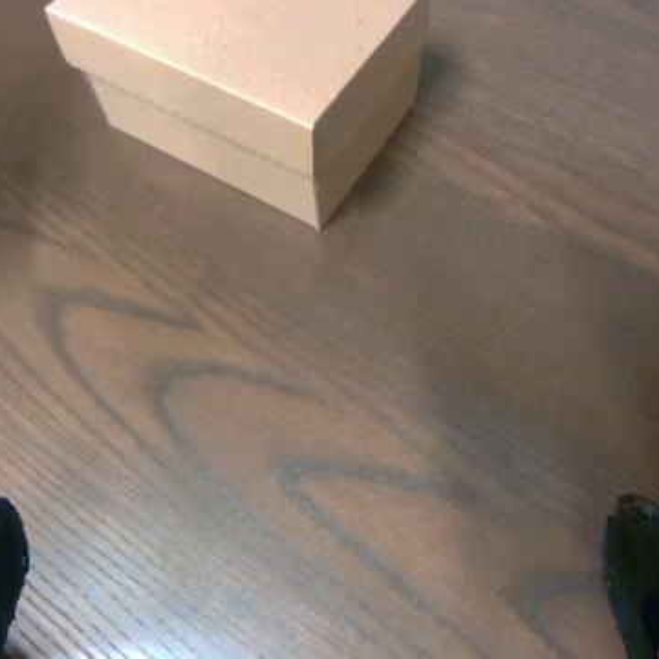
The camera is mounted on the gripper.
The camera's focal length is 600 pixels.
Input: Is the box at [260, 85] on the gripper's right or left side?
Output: left
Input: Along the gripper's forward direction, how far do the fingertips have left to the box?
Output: 0.276 m
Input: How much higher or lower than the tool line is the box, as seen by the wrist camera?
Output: up by 0.057 m
